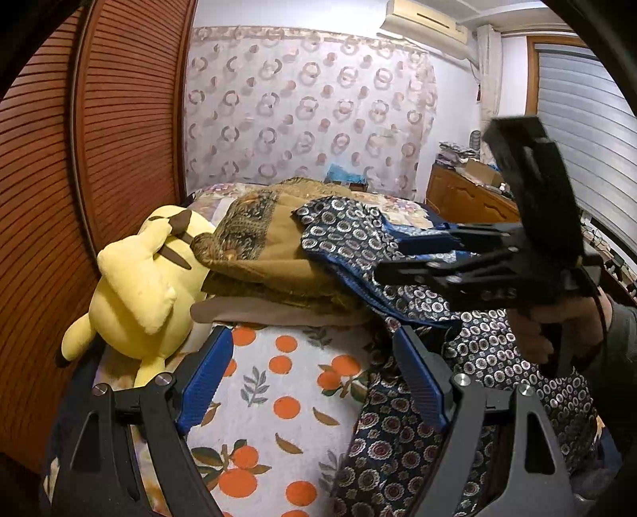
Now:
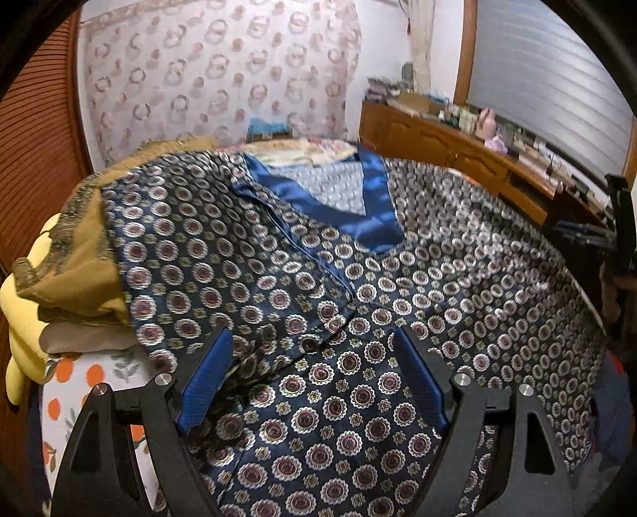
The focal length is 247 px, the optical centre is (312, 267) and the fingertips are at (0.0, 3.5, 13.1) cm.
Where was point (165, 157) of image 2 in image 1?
[335, 198]
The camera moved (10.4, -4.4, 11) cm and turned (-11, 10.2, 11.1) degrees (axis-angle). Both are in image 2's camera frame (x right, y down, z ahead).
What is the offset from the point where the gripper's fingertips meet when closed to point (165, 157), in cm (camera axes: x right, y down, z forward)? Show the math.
Match in image 1: (335, 198)
Lens distortion: too large to triangulate
Estimated depth ≈ 20.3 cm
Right of the camera ≈ -15.1 cm
Down from the camera ≈ -11.4 cm
From the fingertips = (right, down, depth) − fingertips = (-15.1, -11.4, 20.3) − (0.0, 3.5, 13.1) = (-15.1, -14.9, 7.2) cm
Would the fingertips close on that exact spot? no
